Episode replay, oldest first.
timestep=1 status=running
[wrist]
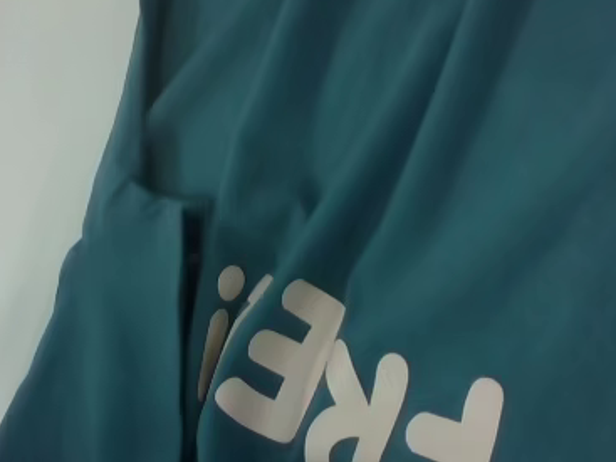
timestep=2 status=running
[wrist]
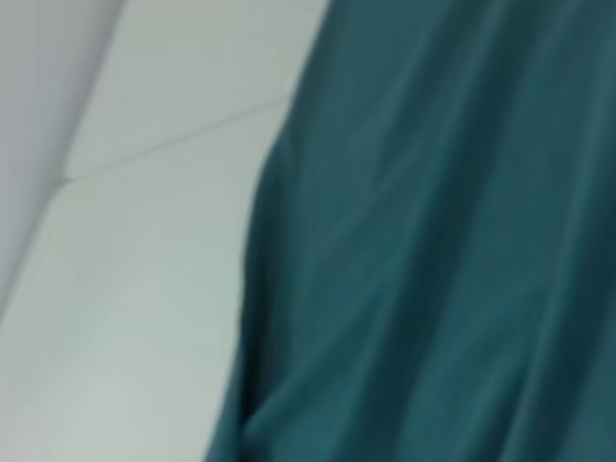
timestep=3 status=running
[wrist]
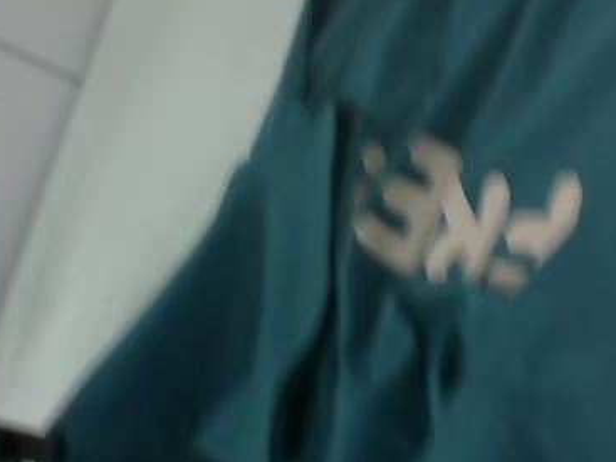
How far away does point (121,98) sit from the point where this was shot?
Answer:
about 845mm
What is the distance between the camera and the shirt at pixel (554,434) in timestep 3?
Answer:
about 318mm
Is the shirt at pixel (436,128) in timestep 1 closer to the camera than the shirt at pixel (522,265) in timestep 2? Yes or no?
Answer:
yes
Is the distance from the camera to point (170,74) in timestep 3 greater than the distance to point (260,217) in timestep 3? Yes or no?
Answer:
yes
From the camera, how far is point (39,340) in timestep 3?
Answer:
about 814mm
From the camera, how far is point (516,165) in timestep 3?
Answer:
about 391mm
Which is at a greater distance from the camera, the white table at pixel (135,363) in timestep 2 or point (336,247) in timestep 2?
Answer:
the white table at pixel (135,363) in timestep 2
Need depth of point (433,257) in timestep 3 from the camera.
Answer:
about 413mm
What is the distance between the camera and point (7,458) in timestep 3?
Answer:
about 485mm
